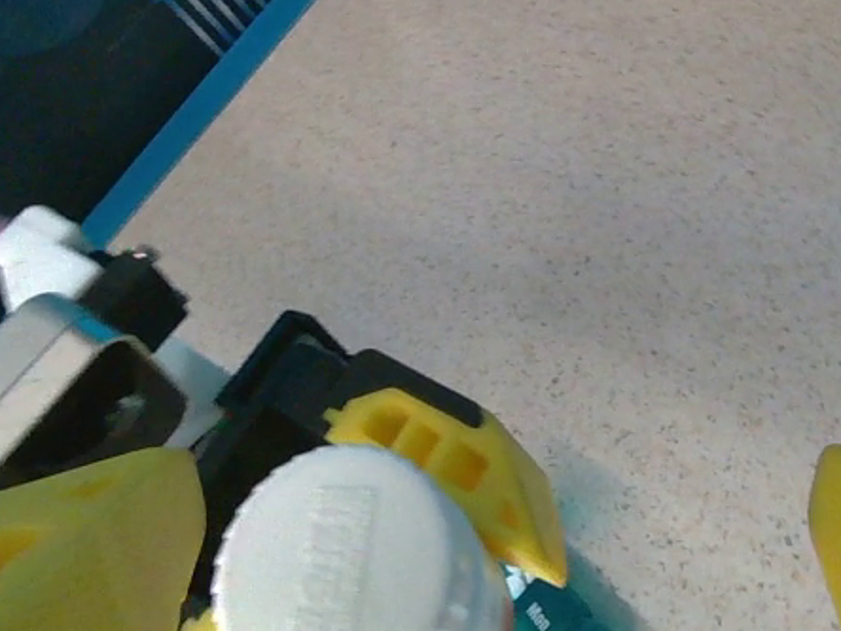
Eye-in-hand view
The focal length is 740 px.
in gripper frame, up/down to the ribbed white cap?
A. 0.031 metres up
B. 0.031 metres down

B

How far does the ribbed white cap sit to either side of the jaws?
A. 0.025 metres right
B. 0.025 metres left

B

Please report the distance between the lens and the ribbed white cap.
A. 0.249 metres
B. 0.119 metres

B

